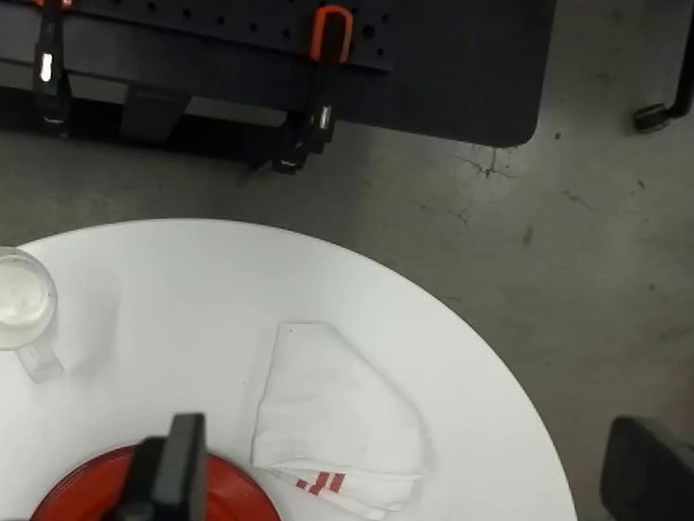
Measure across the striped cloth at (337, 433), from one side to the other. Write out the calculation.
Physical span ~ 14.7 cm
Edges: (310, 493), (371, 363)
Span in the image = sqrt((371 - 310)**2 + (493 - 363)**2) = 144 px
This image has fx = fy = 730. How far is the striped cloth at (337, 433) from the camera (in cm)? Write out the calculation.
Distance = focal length * physical span / span in the image = 730 * 14.7 / 144 = 74.5 cm
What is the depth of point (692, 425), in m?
1.783
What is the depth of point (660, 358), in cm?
174.6
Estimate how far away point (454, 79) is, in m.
0.602
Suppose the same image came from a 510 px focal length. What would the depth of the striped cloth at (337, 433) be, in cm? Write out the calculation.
Distance = focal length * physical span / span in the image = 510 * 14.7 / 144 = 52.1 cm
